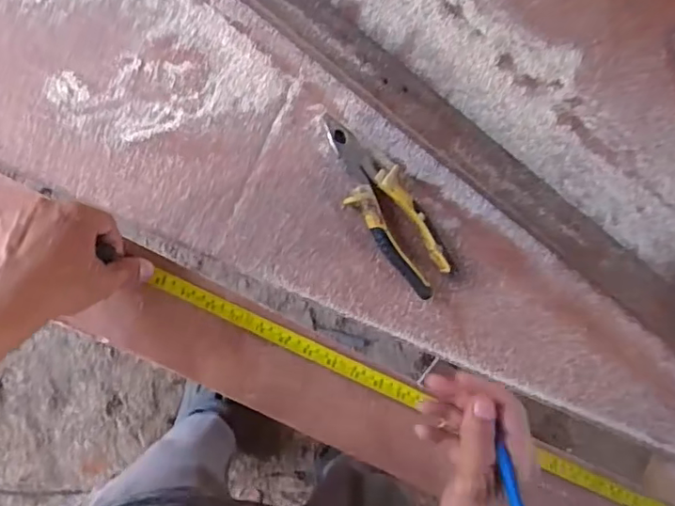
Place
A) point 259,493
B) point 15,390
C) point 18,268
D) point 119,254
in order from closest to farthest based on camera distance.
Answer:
point 18,268 → point 119,254 → point 15,390 → point 259,493

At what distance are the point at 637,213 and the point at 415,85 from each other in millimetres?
287

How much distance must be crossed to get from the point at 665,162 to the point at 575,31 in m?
0.18

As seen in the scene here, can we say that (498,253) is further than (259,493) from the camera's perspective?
No

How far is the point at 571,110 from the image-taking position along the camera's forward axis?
2.019ft

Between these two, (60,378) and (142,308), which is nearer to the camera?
(142,308)

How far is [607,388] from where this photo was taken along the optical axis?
60.1 centimetres

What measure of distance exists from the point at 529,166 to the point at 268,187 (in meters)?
0.28

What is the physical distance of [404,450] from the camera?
0.55 meters

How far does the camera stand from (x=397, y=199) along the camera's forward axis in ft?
1.81

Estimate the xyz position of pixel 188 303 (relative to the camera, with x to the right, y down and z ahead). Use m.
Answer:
(-0.139, 0.047, 0.526)

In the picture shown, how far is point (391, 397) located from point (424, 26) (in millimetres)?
380

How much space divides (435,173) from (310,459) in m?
0.95

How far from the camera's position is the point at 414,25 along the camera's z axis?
584 millimetres

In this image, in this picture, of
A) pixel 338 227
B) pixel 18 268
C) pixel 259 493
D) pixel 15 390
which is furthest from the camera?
pixel 259 493

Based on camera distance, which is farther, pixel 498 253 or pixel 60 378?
pixel 60 378

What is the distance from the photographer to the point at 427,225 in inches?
22.05

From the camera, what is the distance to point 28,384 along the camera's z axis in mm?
1189

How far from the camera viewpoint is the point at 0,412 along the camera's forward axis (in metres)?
1.18

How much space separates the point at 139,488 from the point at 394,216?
34.8 centimetres

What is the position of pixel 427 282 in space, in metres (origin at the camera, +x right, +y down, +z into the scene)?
(0.088, 0.029, 0.553)

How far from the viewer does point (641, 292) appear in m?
0.60

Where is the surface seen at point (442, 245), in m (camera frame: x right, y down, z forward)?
(0.107, -0.008, 0.572)
